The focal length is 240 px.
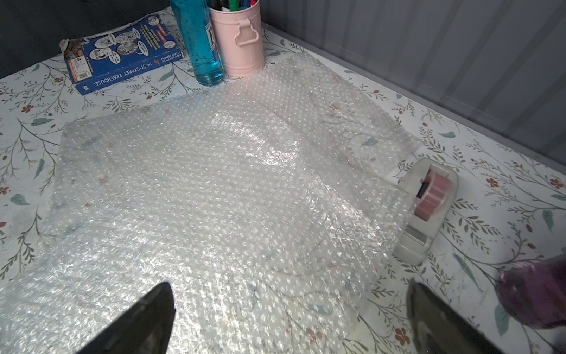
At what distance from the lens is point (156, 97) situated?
43.8 cm

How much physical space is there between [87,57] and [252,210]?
430mm

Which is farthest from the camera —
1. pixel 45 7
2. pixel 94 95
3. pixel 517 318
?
pixel 45 7

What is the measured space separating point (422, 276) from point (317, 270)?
0.403 ft

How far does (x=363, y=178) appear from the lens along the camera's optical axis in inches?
13.52

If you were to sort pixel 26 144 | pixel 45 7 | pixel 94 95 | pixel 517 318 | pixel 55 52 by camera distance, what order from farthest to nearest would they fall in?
1. pixel 55 52
2. pixel 45 7
3. pixel 94 95
4. pixel 26 144
5. pixel 517 318

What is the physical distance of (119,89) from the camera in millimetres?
452

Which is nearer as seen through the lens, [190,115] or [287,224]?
[287,224]

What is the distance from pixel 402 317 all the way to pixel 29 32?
2.601 feet

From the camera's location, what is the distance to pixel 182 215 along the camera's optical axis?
32.0cm

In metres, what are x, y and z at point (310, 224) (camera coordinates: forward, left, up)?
(0.310, -0.035, -0.056)

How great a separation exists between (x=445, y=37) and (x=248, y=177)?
37.4cm

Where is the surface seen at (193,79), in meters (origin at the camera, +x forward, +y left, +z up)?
(0.462, 0.174, 0.178)

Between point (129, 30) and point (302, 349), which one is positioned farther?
point (129, 30)

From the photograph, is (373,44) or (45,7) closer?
(373,44)

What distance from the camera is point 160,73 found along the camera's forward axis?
473mm

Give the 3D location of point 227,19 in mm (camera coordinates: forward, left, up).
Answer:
(373, 90, 237)

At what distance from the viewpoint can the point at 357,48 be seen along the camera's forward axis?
0.468 metres

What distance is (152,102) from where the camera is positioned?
1.419ft

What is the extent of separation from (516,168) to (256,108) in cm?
42.5

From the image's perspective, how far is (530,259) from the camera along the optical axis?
0.929 feet

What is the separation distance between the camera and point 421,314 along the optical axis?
0.086 meters

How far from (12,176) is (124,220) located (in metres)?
0.191
